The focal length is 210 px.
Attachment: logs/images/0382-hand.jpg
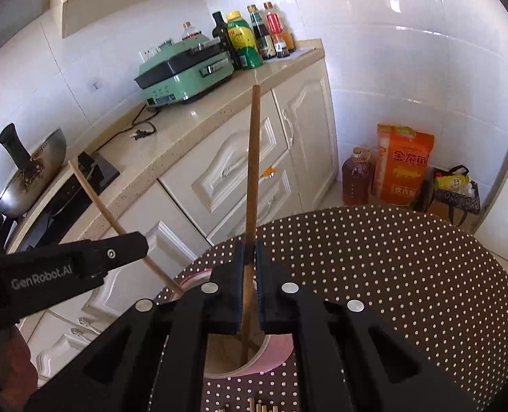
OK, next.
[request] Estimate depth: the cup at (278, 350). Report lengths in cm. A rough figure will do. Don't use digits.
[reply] thirteen centimetres
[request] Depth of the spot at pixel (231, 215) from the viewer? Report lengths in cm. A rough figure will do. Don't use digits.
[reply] fifty-seven centimetres
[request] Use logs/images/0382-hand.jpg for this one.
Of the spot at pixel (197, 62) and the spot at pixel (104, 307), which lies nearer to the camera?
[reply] the spot at pixel (104, 307)
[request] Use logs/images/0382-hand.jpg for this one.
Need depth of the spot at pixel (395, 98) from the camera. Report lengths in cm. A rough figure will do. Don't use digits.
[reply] sixty-one centimetres
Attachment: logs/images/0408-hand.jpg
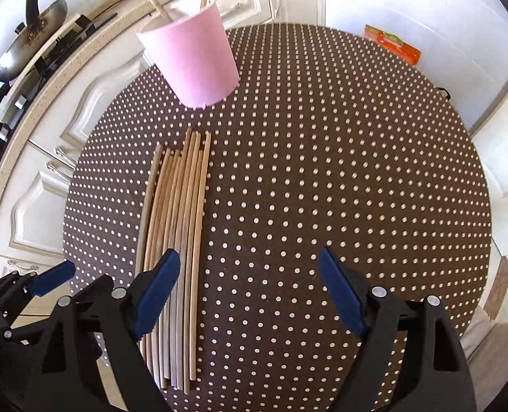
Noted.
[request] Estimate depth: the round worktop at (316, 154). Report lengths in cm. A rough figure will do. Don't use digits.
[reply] seventeen centimetres
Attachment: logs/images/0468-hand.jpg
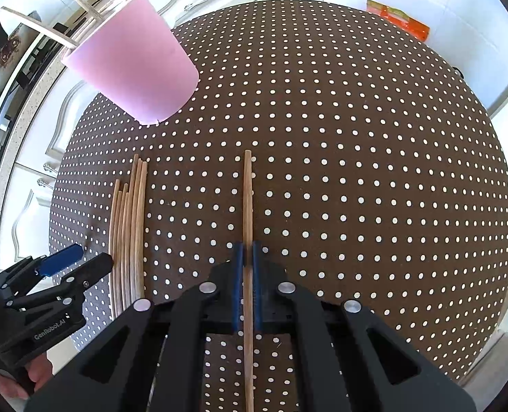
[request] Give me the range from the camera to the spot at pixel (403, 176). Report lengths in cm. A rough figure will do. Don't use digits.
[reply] twelve centimetres
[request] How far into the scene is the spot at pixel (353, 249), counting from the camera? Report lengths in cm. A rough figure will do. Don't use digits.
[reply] twelve centimetres
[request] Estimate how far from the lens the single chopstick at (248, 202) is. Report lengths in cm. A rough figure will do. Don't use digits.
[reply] fourteen centimetres
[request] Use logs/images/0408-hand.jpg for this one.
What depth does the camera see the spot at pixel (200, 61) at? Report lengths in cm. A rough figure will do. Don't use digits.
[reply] fifteen centimetres
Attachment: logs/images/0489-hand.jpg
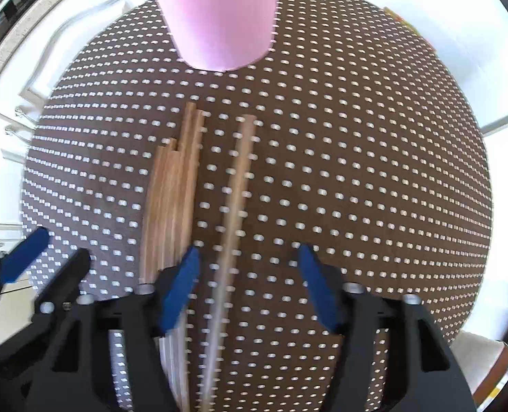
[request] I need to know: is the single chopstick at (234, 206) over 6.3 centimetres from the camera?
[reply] yes
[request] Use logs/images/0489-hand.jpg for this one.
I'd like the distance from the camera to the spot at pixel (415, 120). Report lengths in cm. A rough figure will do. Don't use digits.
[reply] fourteen centimetres
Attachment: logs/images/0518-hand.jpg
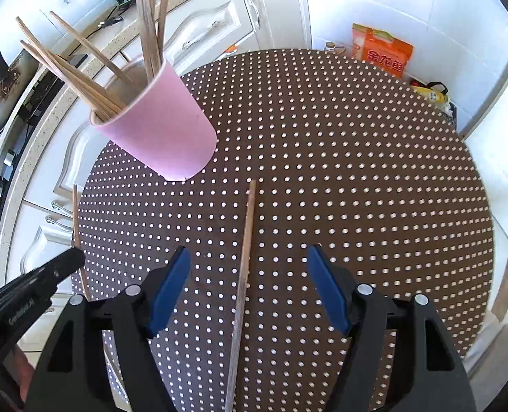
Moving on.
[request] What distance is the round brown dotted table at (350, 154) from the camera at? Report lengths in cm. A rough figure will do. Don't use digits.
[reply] twenty centimetres
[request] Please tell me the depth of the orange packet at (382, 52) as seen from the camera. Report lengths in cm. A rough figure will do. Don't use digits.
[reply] fifty-six centimetres
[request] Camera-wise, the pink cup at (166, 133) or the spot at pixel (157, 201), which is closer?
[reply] the pink cup at (166, 133)
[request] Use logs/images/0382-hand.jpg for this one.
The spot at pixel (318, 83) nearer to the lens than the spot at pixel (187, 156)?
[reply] no
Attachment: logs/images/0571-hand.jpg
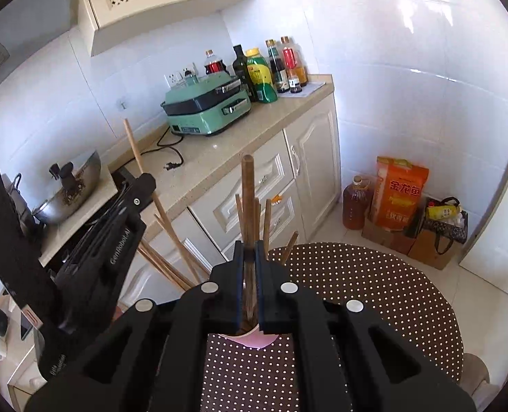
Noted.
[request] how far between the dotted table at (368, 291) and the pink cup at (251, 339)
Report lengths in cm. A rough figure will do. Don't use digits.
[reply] twenty centimetres
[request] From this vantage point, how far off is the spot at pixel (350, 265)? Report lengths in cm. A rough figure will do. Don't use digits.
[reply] thirty-three centimetres
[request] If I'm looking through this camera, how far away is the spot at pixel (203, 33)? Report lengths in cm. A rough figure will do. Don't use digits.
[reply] eighty-one centimetres
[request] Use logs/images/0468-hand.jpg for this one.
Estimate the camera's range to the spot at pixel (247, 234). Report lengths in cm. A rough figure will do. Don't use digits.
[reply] thirteen centimetres
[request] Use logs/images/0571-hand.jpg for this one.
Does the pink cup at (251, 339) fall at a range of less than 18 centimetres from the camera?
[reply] no
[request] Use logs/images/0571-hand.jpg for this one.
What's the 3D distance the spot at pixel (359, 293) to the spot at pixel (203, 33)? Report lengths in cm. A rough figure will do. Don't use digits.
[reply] one hundred twenty-three centimetres
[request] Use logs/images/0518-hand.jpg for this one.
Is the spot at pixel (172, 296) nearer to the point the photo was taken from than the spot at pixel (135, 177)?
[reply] yes
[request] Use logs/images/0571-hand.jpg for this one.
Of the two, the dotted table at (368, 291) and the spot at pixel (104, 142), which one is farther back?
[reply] the spot at pixel (104, 142)
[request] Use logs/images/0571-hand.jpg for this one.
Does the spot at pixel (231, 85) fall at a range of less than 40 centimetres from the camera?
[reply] no
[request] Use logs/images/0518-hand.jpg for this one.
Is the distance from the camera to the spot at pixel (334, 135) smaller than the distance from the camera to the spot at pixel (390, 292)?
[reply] no
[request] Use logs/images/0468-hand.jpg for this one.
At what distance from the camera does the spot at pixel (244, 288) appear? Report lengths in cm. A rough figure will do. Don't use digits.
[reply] thirteen centimetres
